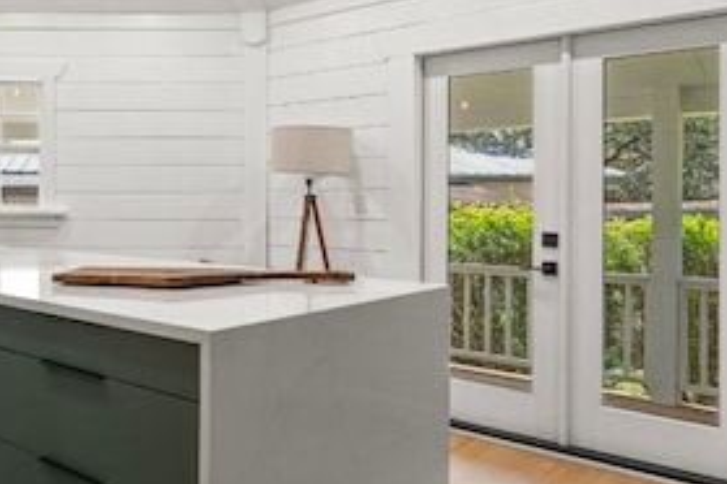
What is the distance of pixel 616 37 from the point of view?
355cm

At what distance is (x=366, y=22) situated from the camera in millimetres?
4132

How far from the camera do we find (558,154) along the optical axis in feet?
12.1

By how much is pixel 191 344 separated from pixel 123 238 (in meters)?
3.26

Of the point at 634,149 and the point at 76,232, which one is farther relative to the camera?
the point at 76,232

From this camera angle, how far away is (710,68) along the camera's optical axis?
3.38 meters

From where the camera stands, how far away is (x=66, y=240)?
4.41 meters

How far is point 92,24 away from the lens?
4388mm

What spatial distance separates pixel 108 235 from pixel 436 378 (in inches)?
114

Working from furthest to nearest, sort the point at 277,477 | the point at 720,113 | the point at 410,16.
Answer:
the point at 410,16 → the point at 720,113 → the point at 277,477

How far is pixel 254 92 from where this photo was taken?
452 centimetres

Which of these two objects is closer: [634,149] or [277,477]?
[277,477]

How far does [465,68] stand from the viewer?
3.93 m

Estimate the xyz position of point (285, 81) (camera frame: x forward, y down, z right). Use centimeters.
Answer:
(446, -93, -47)

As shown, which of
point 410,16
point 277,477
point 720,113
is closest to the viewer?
point 277,477

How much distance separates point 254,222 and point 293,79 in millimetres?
861

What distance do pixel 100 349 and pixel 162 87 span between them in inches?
125

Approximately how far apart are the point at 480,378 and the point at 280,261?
1281mm

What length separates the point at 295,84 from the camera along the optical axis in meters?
4.42

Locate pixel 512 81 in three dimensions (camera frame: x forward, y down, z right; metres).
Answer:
(3.81, -0.75, 0.65)

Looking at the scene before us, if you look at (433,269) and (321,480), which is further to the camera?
(433,269)

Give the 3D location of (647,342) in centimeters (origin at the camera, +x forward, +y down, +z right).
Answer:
(358, 41, 112)

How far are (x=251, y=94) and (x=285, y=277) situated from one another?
250cm
